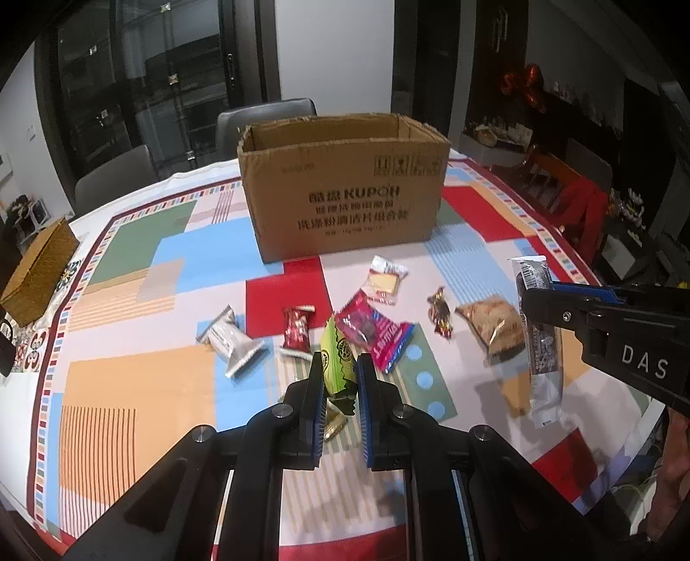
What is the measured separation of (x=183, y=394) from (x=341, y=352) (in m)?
0.210

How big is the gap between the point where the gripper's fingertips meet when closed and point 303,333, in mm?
121

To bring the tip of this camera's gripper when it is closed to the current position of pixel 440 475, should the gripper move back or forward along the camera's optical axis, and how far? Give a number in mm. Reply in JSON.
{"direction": "back", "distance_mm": 82}

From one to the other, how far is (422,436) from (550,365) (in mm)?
107

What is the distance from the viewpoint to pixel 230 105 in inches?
42.36

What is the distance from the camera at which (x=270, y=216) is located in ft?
0.899

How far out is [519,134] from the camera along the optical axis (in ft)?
5.970

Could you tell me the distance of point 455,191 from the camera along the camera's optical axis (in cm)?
46.7

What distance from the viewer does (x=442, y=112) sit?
2.280m

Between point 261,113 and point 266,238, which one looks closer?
point 266,238

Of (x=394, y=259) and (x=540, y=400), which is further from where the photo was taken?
(x=394, y=259)

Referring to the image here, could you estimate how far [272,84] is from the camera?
987 mm

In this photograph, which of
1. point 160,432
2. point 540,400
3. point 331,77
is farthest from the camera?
point 331,77

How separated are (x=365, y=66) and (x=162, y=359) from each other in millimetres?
1474

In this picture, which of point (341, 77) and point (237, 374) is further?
point (341, 77)

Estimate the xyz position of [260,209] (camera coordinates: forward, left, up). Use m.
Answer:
(0.264, 0.086, 0.090)

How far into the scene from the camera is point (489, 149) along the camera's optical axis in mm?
1793

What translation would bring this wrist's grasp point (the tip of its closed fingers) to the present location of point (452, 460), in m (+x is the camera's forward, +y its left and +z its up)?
(-0.070, -0.032, -0.013)

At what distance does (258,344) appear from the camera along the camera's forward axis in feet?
0.780

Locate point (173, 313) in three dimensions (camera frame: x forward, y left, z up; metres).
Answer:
(0.280, 0.208, -0.025)

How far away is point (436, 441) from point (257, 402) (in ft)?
0.639

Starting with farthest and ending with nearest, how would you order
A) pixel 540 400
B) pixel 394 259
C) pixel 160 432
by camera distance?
1. pixel 394 259
2. pixel 160 432
3. pixel 540 400

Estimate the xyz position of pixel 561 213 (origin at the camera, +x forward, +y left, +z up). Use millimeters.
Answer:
(575, -669, 242)

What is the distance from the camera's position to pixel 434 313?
26.4 centimetres

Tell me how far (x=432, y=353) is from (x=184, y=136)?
163.9cm

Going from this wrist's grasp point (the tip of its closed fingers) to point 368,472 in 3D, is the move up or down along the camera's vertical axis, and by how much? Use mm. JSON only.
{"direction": "down", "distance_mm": 109}

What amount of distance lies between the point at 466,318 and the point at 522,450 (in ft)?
0.519
